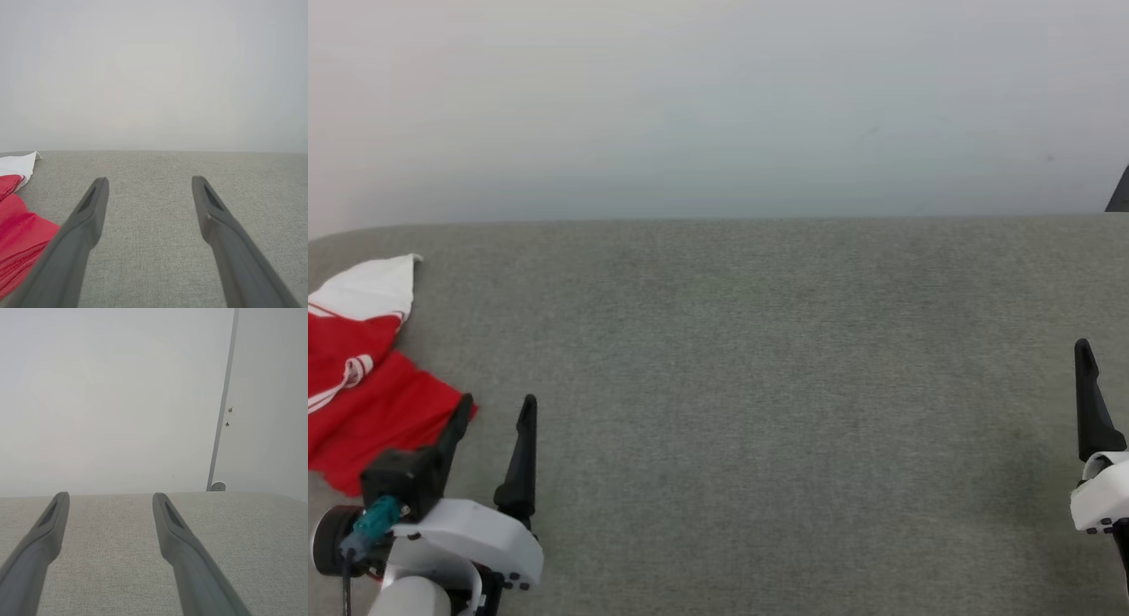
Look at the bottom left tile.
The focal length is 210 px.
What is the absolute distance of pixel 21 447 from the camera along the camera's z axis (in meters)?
0.502

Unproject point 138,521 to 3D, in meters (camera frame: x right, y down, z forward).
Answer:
(-0.026, 0.095, 0.343)

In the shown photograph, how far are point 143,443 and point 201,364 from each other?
0.223 metres

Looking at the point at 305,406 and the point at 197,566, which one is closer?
the point at 197,566

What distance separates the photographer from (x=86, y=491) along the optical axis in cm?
58.4

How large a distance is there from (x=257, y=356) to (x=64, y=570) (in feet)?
1.975

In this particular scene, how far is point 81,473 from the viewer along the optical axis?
56.1cm

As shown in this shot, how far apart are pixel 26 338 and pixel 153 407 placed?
0.327 meters

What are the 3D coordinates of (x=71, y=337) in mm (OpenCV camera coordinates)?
(-177, -272, 431)

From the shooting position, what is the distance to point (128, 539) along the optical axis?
303 mm

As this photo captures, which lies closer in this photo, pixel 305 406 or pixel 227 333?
pixel 227 333

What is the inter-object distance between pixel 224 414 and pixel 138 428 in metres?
0.225

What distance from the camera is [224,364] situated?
516 mm

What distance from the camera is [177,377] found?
1.669ft

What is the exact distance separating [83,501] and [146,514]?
121mm

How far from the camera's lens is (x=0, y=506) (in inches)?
13.91

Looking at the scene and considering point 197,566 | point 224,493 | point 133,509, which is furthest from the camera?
point 224,493

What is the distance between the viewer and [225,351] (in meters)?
0.505

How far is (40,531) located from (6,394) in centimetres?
51.8

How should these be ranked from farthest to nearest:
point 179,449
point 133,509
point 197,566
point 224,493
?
point 179,449 > point 224,493 > point 133,509 > point 197,566

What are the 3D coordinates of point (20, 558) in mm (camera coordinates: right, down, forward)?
(-46, 34, 65)

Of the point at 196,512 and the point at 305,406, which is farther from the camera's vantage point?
the point at 305,406

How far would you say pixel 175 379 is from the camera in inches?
20.04
